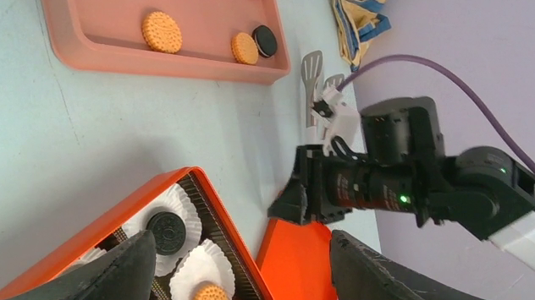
Question: What's the approach-axis offset to the orange cookie @ (160, 28) from the fingertips? I need it in cm. Round it. Leave out the unit.
Answer: 31

Question: By how much should the gripper move forward to bring its tips level with the black cookie @ (165, 224)? I need it in cm. Round it. Leave out the unit.
Answer: 14

Question: How much lateral travel brings the tool tip in line with the black cookie @ (165, 224)? I need it in cm. Round it.
Answer: 8 to the left

Question: does the pale pink shallow tray @ (95, 17) fall within 10 centimeters of gripper tips
(yes/no)
Answer: no

Question: Do we move right or left to line up with the orange cookie @ (160, 28)?
Answer: left

